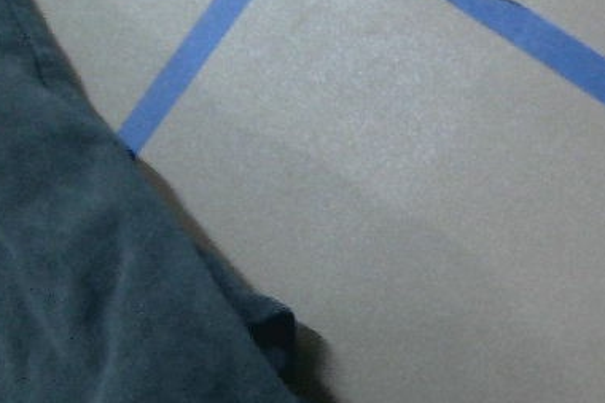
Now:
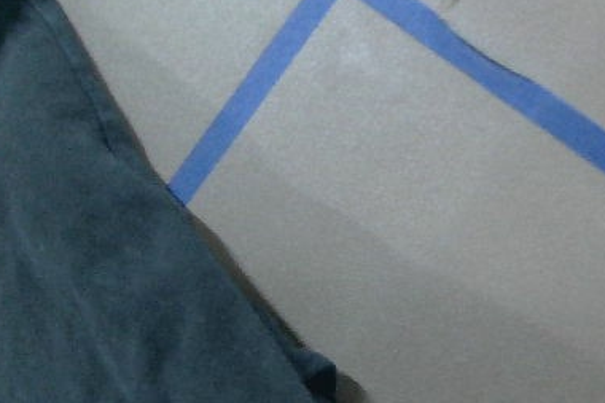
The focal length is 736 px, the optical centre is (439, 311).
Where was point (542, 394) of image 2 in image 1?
[534, 351]
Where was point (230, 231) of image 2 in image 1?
[185, 180]
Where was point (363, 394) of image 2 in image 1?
[332, 352]
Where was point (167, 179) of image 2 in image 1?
[118, 124]
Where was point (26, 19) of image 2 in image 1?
out of view
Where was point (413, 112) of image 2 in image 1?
[388, 43]
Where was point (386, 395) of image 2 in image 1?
[358, 357]
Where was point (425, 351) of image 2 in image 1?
[403, 306]
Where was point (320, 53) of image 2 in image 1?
out of view
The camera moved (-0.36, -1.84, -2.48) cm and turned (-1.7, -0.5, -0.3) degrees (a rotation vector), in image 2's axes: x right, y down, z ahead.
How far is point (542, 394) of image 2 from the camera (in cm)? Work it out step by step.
Same point in image 1: (534, 351)
Lens distortion: small
Corrected for the turn = (534, 351) rotated by (1.7, 0.5, 0.3) degrees = (540, 330)
Shift in y = 330 - 394 = -64 px
Pixels from centre = 330 - 311 = 19 px
Depth = (focal length * move down - pixels from centre * move ahead) / shift = (736 * (-1.84) - 19 * (-2.48)) / (-64) = (-1354.24 - (-47.12)) / (-64) = -1307.12 / (-64) = 20.4 cm
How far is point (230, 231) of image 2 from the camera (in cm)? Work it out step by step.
Same point in image 1: (185, 180)
Lens distortion: small
Corrected for the turn = (185, 180) rotated by (1.7, 0.5, 0.3) degrees = (191, 156)
Shift in y = 156 - 231 = -75 px
Pixels from centre = 156 - 311 = -155 px
Depth = (focal length * move down - pixels from centre * move ahead) / shift = (736 * (-1.84) - (-155) * (-2.48)) / (-75) = (-1354.24 - 384.4) / (-75) = -1738.64 / (-75) = 23.2 cm
